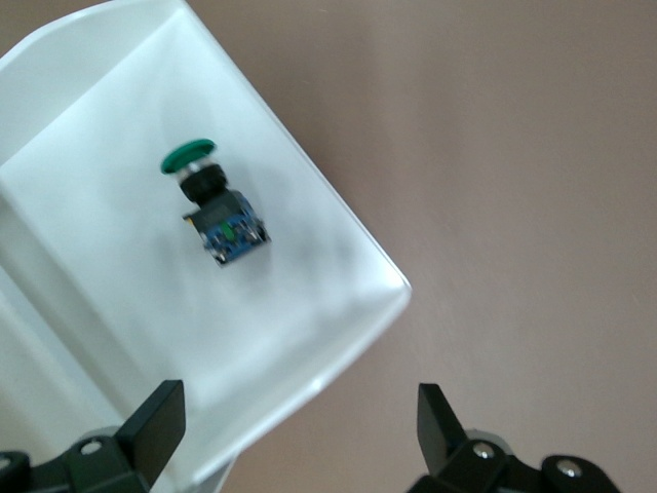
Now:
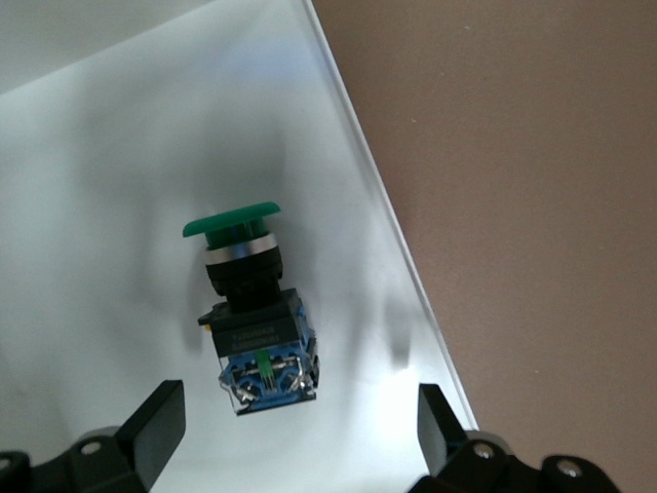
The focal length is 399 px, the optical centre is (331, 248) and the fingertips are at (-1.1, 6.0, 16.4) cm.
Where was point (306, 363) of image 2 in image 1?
[252, 223]
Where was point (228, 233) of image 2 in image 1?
[186, 160]
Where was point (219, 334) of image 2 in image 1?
[196, 220]
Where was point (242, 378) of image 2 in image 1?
[217, 244]
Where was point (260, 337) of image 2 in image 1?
[219, 214]
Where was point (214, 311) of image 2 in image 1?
[191, 211]
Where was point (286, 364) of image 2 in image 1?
[240, 227]
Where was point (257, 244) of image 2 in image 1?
[204, 162]
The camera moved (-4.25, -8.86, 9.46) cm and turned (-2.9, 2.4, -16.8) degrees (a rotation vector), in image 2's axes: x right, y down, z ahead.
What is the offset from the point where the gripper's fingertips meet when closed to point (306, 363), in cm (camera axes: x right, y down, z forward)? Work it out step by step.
Match in image 1: (252, 223)
Lens distortion: small
Without the rotation = (252, 223) rotated by (2.9, -2.4, 16.8) degrees = (248, 178)
Disparity in y = 178 - 363 = -185 px
Pixels from centre = 178 - 248 = -70 px
Depth = (focal length * move down - pixels from centre * move ahead) / disparity = (399 * (-8.86) - (-70) * 9.46) / (-185) = (-3535.14 - (-662.2)) / (-185) = -2872.94 / (-185) = 15.5 cm
Right of the camera = (x - centre x) * depth / focal length = (306 - 331) * 15.5 / 399 = -1.0 cm
Down from the camera = (y - centre y) * depth / focal length = (363 - 248) * 15.5 / 399 = 4.5 cm
Offset = (right, down, depth) - fingertips = (-1.0, 4.5, 15.5) - (-1.1, 6.0, 16.4) = (0.1, -1.5, -0.9) cm
Between the fingers? maybe
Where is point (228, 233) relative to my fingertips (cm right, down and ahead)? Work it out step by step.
Match in image 1: (186, 160)
Lens distortion: small
Without the rotation = (186, 160) rotated by (2.9, -2.4, 16.8) degrees = (200, 95)
Disparity in y = 95 - 233 = -138 px
Pixels from centre = 95 - 248 = -153 px
Depth = (focal length * move down - pixels from centre * move ahead) / disparity = (399 * (-8.86) - (-153) * 9.46) / (-138) = (-3535.14 - (-1447.38)) / (-138) = -2087.76 / (-138) = 15.1 cm
Right of the camera = (x - centre x) * depth / focal length = (228 - 331) * 15.1 / 399 = -3.9 cm
Down from the camera = (y - centre y) * depth / focal length = (233 - 248) * 15.1 / 399 = -0.6 cm
Offset = (right, down, depth) - fingertips = (-3.9, -0.6, 15.1) - (-1.1, 6.0, 16.4) = (-2.8, -6.6, -1.3) cm
Between the fingers? no
